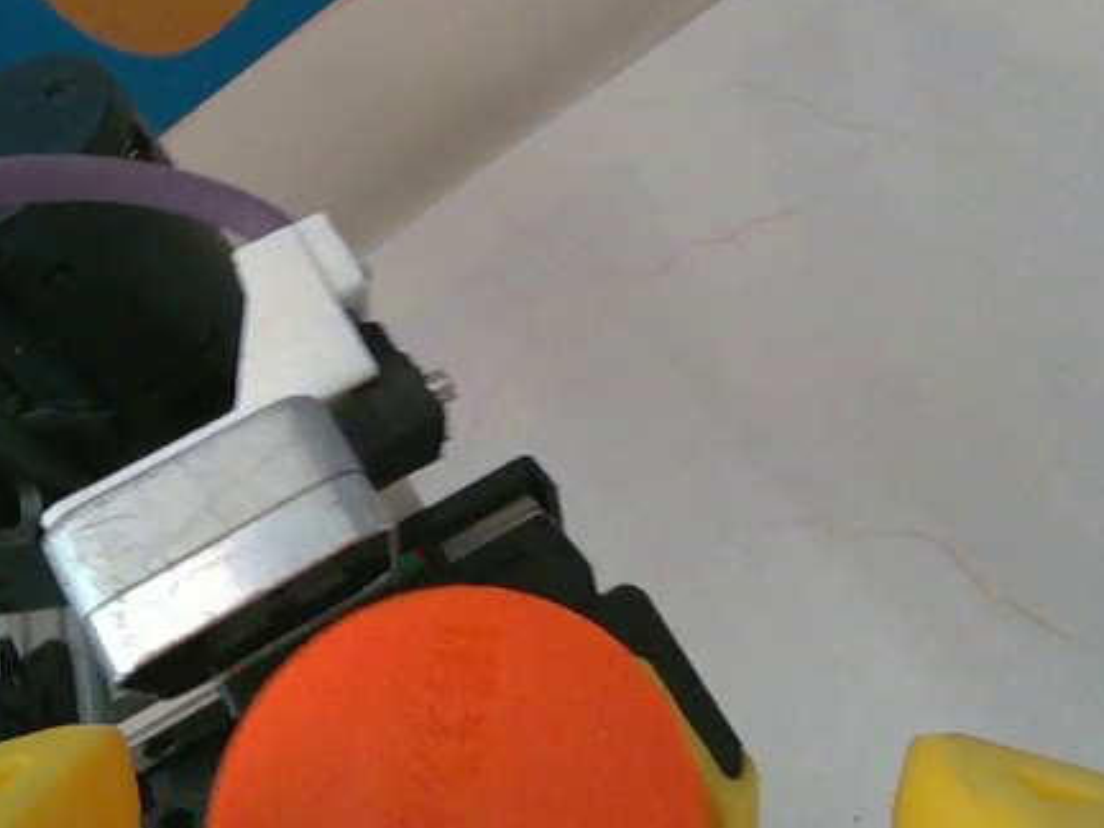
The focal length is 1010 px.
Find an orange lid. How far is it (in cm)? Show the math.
Location: (458, 821)
Endpoints: (210, 810), (701, 810)
Span in the image = 701 - 210 = 491 px
Physical span ~ 4.7 cm
Distance from the camera = focal length * physical span / span in the image = 1010 * 4.7 / 491 = 9.7 cm
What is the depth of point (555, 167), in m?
0.67
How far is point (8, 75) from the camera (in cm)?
20.3
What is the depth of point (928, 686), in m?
0.39
